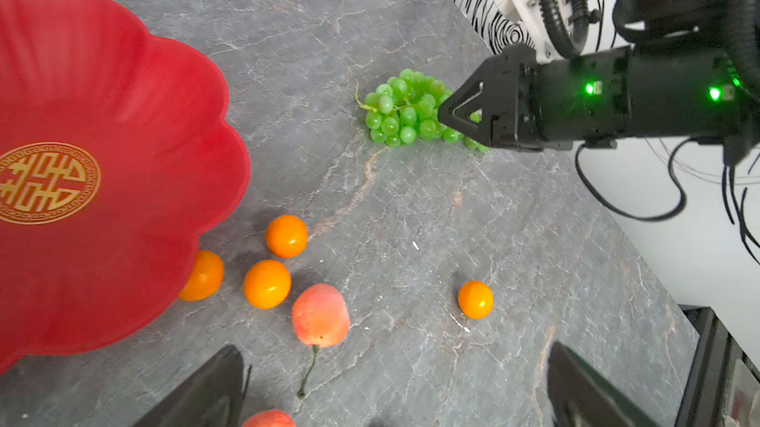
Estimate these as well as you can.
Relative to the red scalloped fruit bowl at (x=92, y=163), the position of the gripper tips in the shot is lower.
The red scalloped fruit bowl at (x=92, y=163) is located 28 centimeters from the end effector's fingertips.
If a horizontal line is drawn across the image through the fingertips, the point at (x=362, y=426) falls below it.
